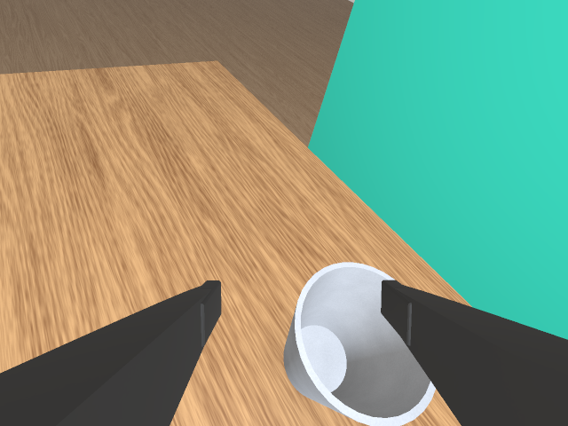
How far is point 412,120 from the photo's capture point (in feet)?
1.840

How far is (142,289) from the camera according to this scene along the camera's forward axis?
7.63 inches

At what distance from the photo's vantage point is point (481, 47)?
1.394 ft

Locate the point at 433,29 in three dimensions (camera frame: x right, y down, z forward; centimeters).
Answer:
(28.6, -35.1, 47.0)

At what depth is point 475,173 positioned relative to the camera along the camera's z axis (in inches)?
19.65

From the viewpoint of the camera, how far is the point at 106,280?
19.3 cm

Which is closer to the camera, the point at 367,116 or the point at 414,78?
the point at 414,78

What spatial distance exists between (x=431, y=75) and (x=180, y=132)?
19.76 inches

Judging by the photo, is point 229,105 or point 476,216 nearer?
point 229,105

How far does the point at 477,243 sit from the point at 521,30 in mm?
392

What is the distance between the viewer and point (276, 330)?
0.636 ft

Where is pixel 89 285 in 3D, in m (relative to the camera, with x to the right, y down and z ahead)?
(-0.150, 0.056, 0.189)

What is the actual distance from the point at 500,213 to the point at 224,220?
21.52 inches

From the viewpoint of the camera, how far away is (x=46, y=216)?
21.6cm

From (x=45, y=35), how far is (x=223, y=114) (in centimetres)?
227.9

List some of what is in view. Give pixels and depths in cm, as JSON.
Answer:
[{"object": "cup", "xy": [353, 350], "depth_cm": 18.0}]

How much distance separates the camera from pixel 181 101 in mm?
366

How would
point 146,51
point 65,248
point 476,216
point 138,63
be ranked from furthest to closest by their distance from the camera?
point 146,51 → point 138,63 → point 476,216 → point 65,248
